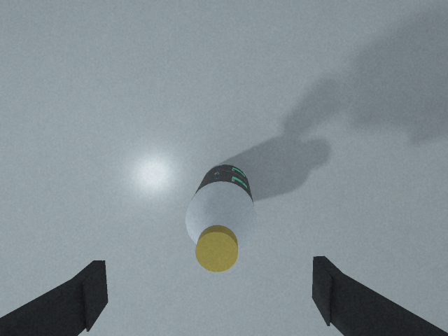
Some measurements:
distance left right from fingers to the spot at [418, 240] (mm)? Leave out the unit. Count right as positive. 291
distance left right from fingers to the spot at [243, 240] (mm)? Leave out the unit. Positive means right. 26
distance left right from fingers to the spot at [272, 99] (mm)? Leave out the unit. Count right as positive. 76
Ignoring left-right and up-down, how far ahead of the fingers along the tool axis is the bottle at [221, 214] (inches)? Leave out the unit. 3.0
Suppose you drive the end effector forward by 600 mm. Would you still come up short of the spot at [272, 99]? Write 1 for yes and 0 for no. 0
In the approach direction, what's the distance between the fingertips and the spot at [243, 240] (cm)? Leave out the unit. 8.8
